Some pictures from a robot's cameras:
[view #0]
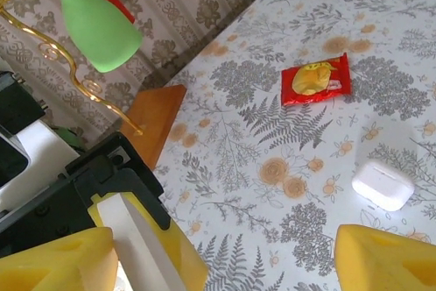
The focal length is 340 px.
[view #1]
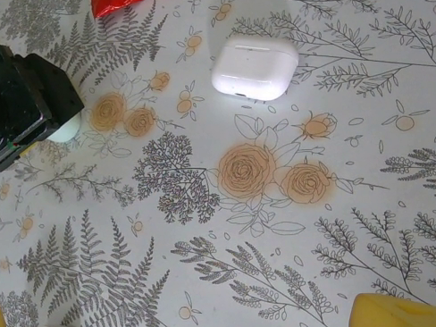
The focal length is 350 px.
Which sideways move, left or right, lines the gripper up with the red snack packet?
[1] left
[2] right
1
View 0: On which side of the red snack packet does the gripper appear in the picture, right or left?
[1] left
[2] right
1
